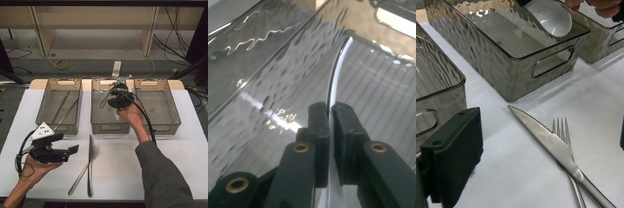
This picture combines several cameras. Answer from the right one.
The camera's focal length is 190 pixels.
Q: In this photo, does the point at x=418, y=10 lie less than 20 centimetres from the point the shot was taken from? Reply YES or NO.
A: NO
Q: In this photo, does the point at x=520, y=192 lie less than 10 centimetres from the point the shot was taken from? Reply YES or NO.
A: NO
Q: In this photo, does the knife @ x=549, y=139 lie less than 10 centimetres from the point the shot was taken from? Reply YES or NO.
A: NO
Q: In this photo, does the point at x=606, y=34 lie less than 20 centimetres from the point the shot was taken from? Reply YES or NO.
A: NO
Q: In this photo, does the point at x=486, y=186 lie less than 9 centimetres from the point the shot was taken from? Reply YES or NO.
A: NO
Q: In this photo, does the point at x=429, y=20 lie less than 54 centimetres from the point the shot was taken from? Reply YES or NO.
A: YES
